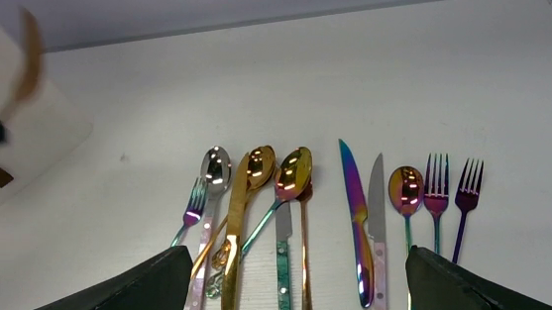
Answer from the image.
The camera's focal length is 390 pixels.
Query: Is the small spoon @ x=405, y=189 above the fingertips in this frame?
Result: Yes.
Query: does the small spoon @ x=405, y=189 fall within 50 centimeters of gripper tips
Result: Yes.
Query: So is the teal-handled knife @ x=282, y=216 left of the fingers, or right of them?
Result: left
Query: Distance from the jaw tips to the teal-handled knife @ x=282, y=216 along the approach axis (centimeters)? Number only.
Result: 20.5
